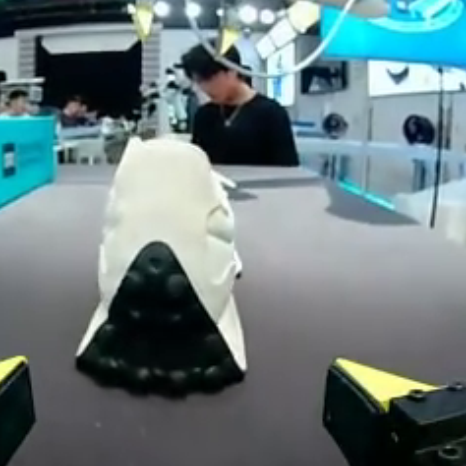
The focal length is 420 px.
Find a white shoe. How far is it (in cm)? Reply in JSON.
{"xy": [162, 258], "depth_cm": 18.2}
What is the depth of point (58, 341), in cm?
24.3
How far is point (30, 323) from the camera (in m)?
0.264
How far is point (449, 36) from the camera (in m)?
1.353
